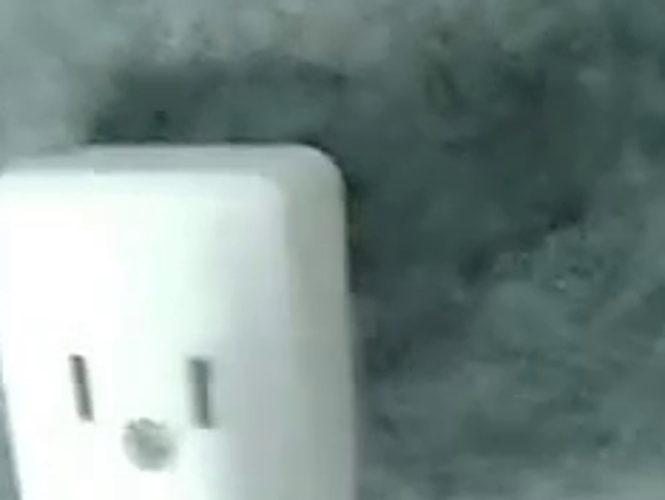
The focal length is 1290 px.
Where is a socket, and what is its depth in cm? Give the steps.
Location: (169, 384)
Edges: (6, 409), (355, 394)
Span in pixels = sqrt((355 - 6)^2 + (409 - 394)^2) = 349 px
Actual span ≈ 3.9 cm
Distance from the camera = focal length * actual span / span in pixels = 1290 * 3.9 / 349 = 14.4 cm
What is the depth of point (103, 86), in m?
0.148
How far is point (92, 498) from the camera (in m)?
0.145
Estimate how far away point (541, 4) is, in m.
0.138
